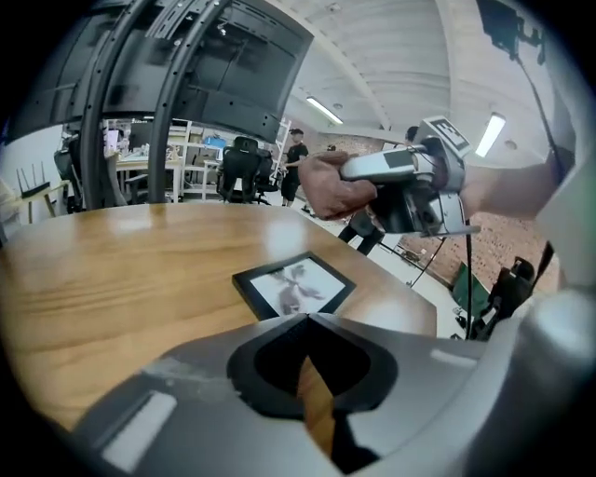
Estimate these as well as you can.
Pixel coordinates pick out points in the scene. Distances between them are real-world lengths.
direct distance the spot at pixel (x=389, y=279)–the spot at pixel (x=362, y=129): 417 centimeters
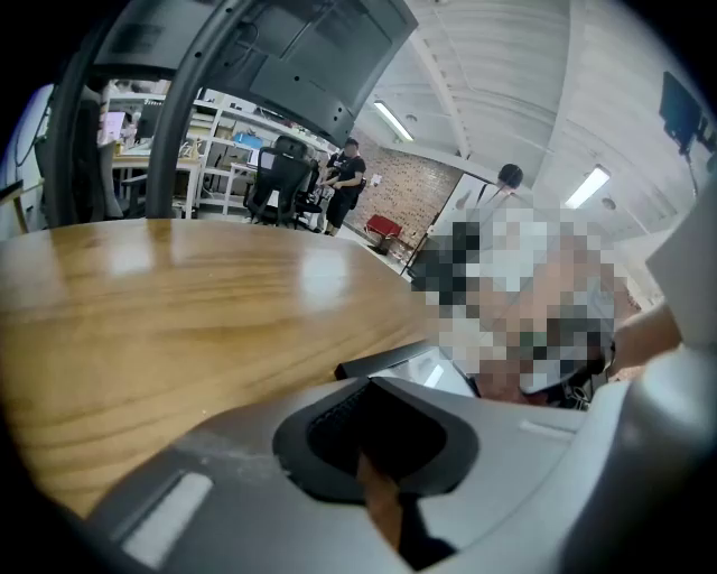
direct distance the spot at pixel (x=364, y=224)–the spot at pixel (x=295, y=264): 404 centimeters
